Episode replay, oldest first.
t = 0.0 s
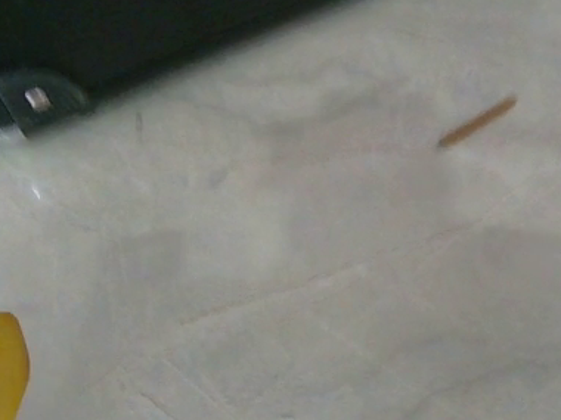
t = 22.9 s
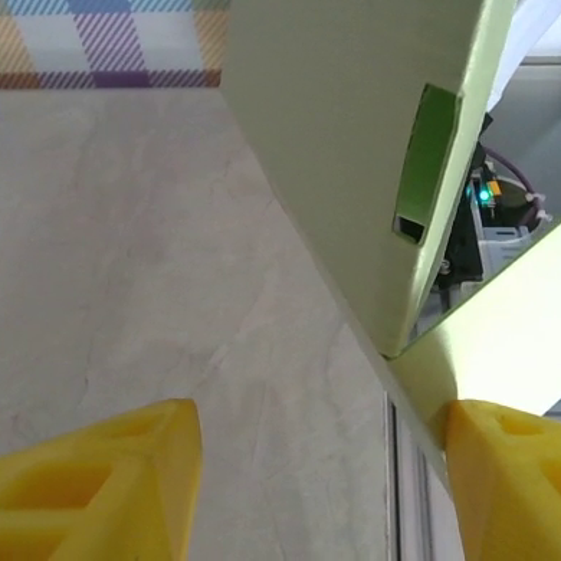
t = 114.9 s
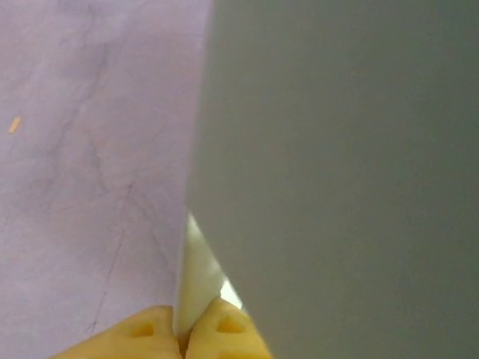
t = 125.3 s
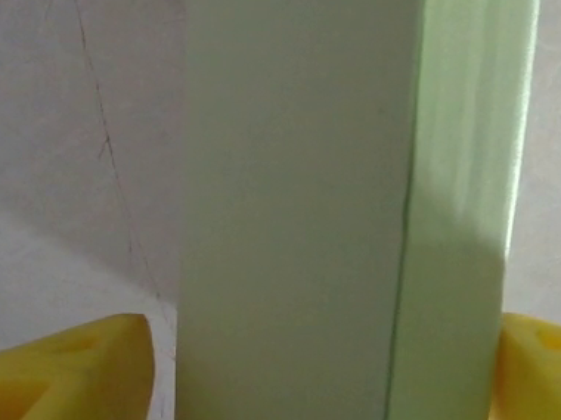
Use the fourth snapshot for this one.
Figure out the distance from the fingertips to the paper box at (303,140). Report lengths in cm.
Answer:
Estimated at 3.7 cm.
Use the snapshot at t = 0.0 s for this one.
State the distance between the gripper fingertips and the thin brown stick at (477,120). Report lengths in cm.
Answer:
roughly 14.8 cm
